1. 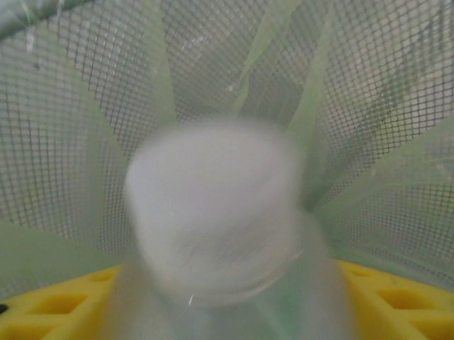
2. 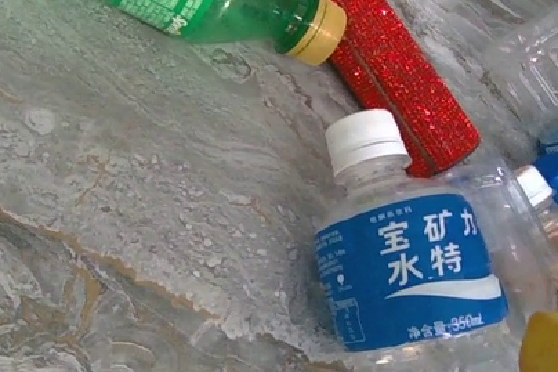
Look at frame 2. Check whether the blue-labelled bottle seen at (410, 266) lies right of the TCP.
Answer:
Yes.
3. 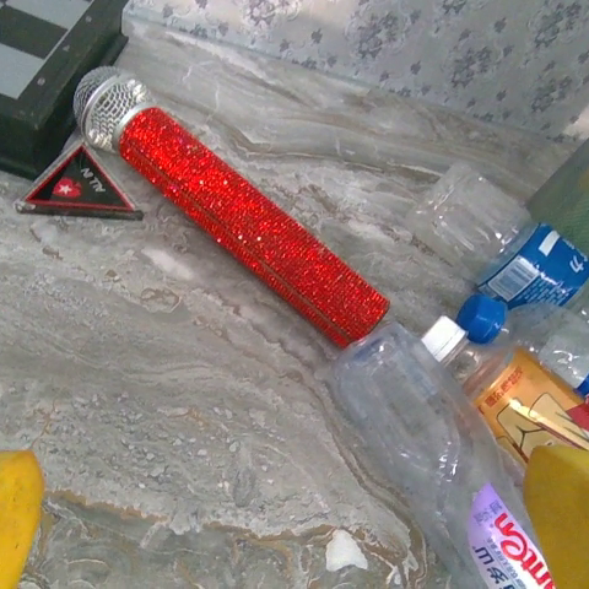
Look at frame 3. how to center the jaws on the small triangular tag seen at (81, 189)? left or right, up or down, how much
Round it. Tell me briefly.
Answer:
It needs 0.12 m to the left and 0.01 m up.
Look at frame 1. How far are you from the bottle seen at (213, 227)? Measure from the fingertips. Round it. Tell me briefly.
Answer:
approx 0.02 m
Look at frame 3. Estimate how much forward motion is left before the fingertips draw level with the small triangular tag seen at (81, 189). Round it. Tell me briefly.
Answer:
About 0.21 m, forward only.
